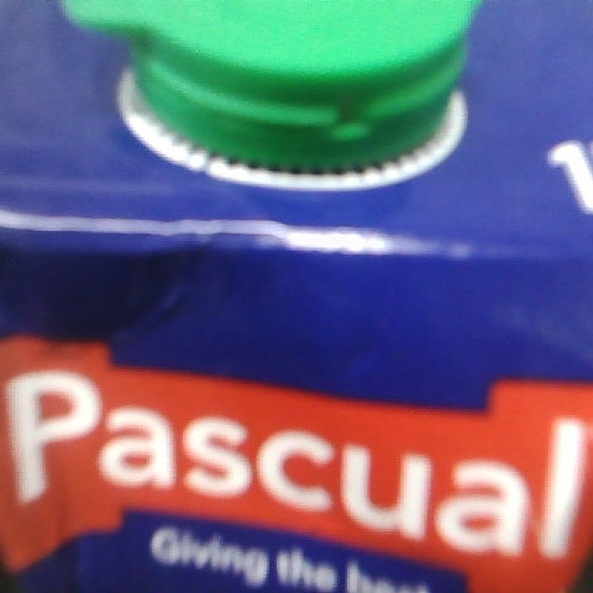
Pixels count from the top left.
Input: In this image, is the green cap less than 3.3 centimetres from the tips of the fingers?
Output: no
